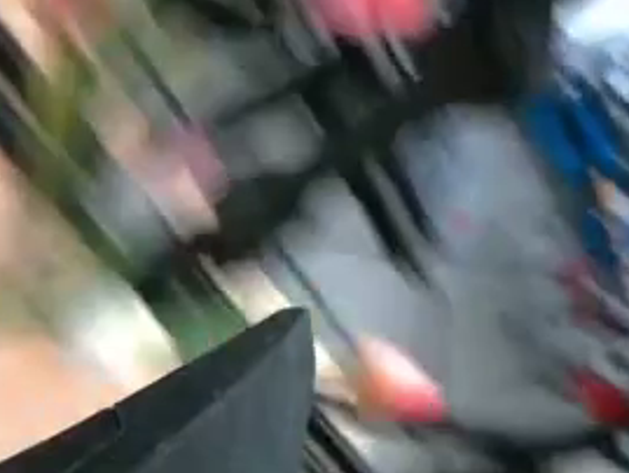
[request] Find the distance between point <202, 467> and point <150, 230>. (Unit: millimeters)
[reply] ~624 millimeters.
[request] What's the distance between point <225, 204> and point <47, 169>? (Unit: millimeters)
[reply] ~136 millimeters.
[request] Nearer to camera: point <202, 467>, or point <87, 230>?
[reply] Point <202, 467>.
[request] camera to point <47, 169> distance pls
(Unit: millimeters)
[reply] ~632 millimeters.
[request] What's the range from the camera to point <225, 204>? (Unit: millimeters)
[reply] ~674 millimeters.
